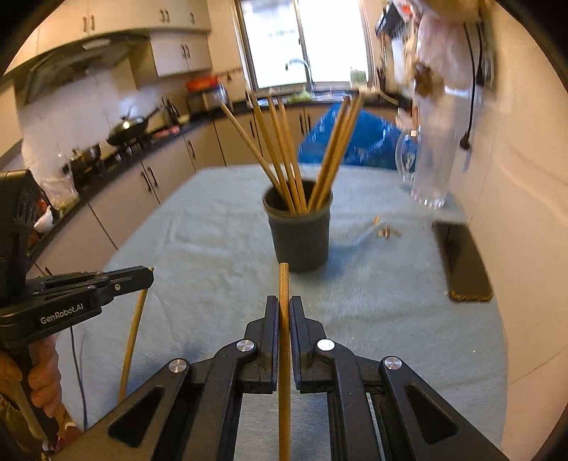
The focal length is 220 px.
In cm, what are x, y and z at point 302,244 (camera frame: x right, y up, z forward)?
(2.7, 0.0, 25.6)

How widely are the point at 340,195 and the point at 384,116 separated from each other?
1.085 m

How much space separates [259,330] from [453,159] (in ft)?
1.420

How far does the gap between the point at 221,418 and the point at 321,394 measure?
0.557 feet

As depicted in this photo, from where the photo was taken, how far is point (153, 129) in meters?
1.469

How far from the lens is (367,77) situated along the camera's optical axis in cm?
133.1

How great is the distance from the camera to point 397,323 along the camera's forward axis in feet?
0.699

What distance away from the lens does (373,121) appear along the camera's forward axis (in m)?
0.642

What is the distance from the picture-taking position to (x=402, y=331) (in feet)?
0.670

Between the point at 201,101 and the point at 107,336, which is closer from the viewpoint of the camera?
the point at 107,336

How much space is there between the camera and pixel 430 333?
192 millimetres

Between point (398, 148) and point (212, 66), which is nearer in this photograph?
point (398, 148)

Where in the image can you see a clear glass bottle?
(431,170)

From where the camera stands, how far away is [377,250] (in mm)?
300

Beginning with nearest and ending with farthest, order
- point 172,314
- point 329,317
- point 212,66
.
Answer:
point 329,317 → point 172,314 → point 212,66

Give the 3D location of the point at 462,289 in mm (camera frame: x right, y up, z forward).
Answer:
(245, -59, 213)

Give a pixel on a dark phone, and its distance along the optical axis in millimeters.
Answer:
(462, 262), 241 millimeters

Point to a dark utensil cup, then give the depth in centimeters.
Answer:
[300, 234], 24.4 centimeters

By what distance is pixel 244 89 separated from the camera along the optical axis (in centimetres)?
166.4

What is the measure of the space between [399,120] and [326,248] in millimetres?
1066
